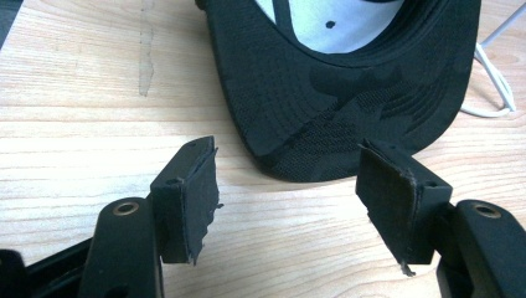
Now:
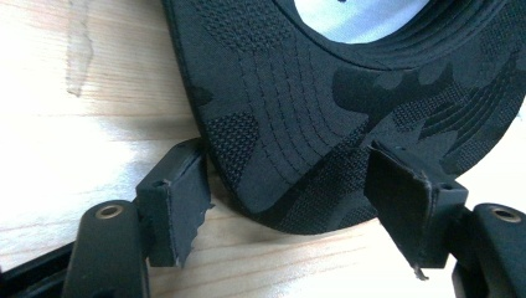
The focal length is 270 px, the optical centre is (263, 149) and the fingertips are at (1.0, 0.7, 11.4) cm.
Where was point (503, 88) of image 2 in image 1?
[446, 85]
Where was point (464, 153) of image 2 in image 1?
[420, 133]
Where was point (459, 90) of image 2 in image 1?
[409, 84]
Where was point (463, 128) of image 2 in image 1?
[417, 114]
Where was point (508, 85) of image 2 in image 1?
[450, 82]
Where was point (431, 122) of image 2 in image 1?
[388, 107]
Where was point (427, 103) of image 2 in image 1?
[383, 93]
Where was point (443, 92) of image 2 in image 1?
[396, 85]
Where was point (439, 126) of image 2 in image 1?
[396, 110]
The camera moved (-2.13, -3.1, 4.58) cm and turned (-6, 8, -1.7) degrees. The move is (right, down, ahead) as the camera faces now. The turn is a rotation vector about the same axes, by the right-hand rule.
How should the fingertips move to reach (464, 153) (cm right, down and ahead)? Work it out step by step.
Same point in image 1: (420, 133)
Lens distortion: small
With the camera's turn undone = (420, 133) rotated by (6, -8, 1.7) degrees = (375, 110)
Parallax in x = 375 − 464 = -89 px
Pixels from centre = 375 − 263 = 112 px
Depth = (focal length × move right − pixels from centre × move ahead) ÷ parallax = (270 × (-2.13) − 112 × 4.58) ÷ (-89) = (-575.1 − 512.96) ÷ (-89) = -1088.06 ÷ (-89) = 12.2 cm
Right of the camera = (x − centre x) × depth ÷ focal length = (464 − 263) × 12.2 ÷ 270 = 9.1 cm
Down from the camera = (y − centre y) × depth ÷ focal length = (153 − 149) × 12.2 ÷ 270 = 0.2 cm
From the fingertips = (right, down, depth) − fingertips = (9.1, 0.2, 12.2) − (1.0, 0.7, 11.4) = (8.1, -0.5, 0.8) cm
Is that point where the fingertips would close? no
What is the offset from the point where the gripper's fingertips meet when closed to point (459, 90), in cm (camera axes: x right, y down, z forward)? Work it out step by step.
Same point in image 1: (409, 84)
Lens distortion: small
With the camera's turn undone = (409, 84) rotated by (6, -8, 1.7) degrees = (369, 62)
Parallax in x = 369 − 459 = -90 px
Pixels from centre = 369 − 263 = 106 px
Depth = (focal length × move right − pixels from centre × move ahead) ÷ parallax = (270 × (-2.13) − 106 × 4.58) ÷ (-90) = (-575.1 − 485.48) ÷ (-90) = -1060.58 ÷ (-90) = 11.8 cm
Right of the camera = (x − centre x) × depth ÷ focal length = (459 − 263) × 11.8 ÷ 270 = 8.6 cm
Down from the camera = (y − centre y) × depth ÷ focal length = (90 − 149) × 11.8 ÷ 270 = -2.6 cm
From the fingertips = (right, down, depth) − fingertips = (8.6, -2.6, 11.8) − (1.0, 0.7, 11.4) = (7.6, -3.3, 0.4) cm
Is that point where the fingertips would close? no
